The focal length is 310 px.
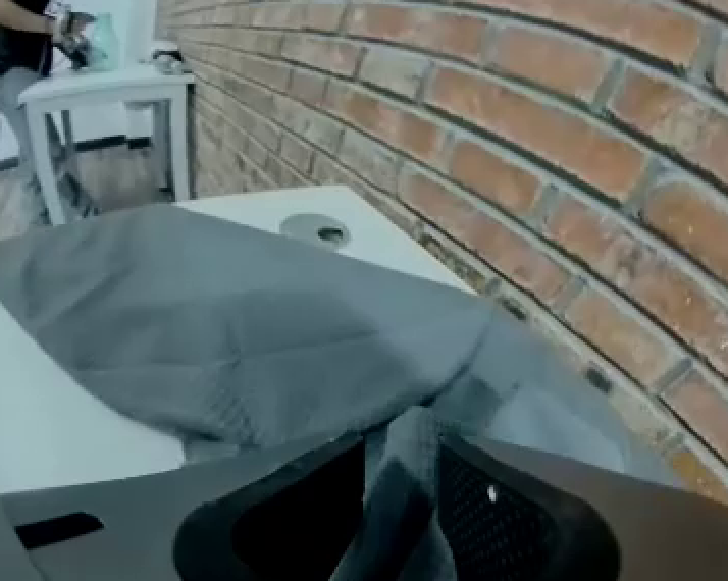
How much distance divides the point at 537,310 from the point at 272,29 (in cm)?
67.7

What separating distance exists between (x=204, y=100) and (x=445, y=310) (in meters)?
1.086

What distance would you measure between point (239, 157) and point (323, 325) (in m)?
0.724

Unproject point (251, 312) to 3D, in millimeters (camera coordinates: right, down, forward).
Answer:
(-68, 14, 185)

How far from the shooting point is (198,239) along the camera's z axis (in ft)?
0.759

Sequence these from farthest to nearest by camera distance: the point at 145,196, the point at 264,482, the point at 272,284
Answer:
the point at 145,196 → the point at 272,284 → the point at 264,482

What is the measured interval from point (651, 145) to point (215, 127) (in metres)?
1.034

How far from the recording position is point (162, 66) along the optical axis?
0.885 metres

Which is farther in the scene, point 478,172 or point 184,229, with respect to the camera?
point 478,172

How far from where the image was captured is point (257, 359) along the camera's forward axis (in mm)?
159

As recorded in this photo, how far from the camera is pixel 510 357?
0.648 ft

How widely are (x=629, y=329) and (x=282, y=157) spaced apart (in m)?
0.609

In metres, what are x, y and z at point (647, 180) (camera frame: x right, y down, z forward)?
(0.216, -0.086, 0.173)

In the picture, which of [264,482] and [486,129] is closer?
[264,482]

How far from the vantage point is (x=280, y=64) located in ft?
1.638

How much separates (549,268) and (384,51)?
0.322 m

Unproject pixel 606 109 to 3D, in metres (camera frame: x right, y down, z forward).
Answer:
(0.189, -0.146, 0.180)

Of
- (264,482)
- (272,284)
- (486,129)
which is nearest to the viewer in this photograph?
(264,482)

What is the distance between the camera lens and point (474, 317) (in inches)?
8.69

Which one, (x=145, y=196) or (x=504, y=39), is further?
(x=145, y=196)

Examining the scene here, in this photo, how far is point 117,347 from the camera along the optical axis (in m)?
0.146

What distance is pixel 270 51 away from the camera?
0.518 metres

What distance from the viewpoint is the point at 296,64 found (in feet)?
1.522
